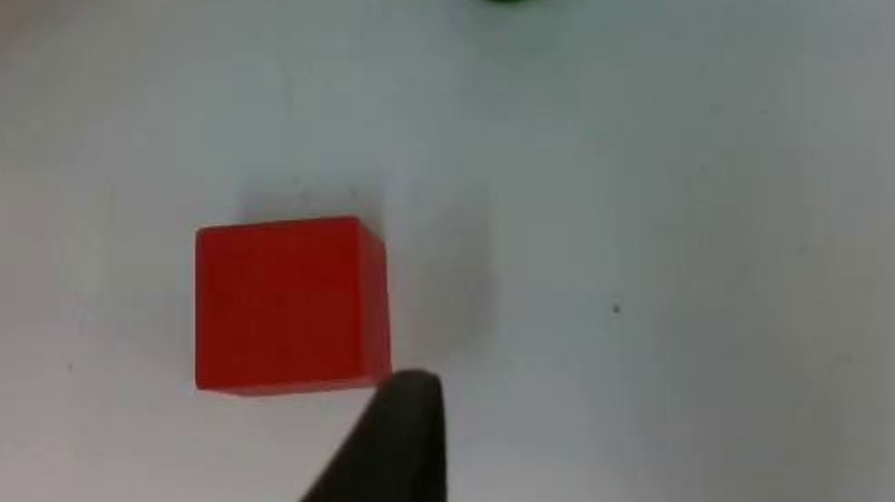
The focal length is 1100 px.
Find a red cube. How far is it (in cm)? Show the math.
Position in the image: (290, 291)
Edges: (196, 310), (388, 302)
Size in the image = √((388 − 196)² + (310 − 302)²) = 192 px
Physical size ≈ 6.0 cm
Depth = focal length × physical size / size in the image = 1100 × 6.0 / 192 = 34.4 cm
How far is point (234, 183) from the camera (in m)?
0.382
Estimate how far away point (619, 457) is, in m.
0.346
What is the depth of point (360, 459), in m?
0.094
